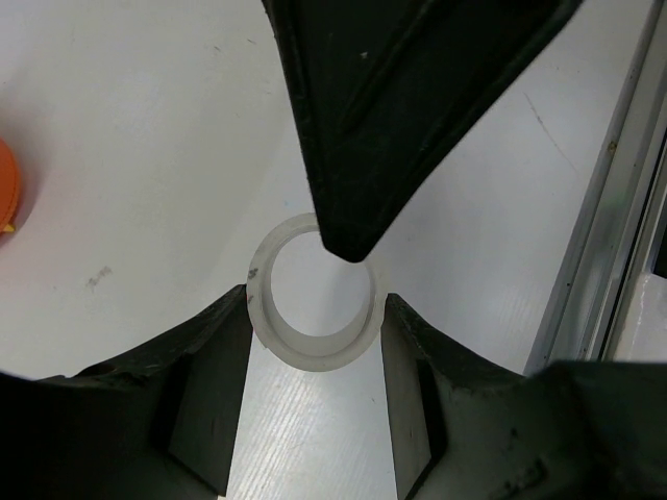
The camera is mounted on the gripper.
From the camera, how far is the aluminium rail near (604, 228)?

14.9 in.

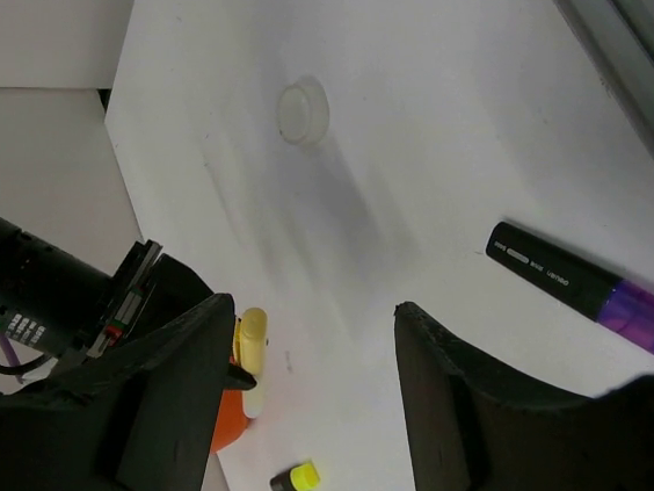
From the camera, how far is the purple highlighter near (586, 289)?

9.2 in.

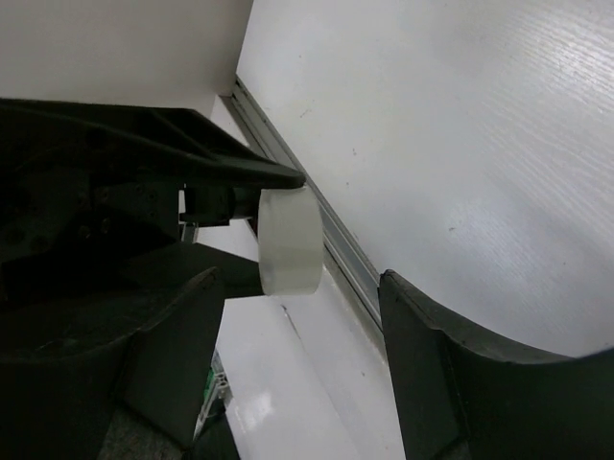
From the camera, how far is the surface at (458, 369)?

2.6 in.

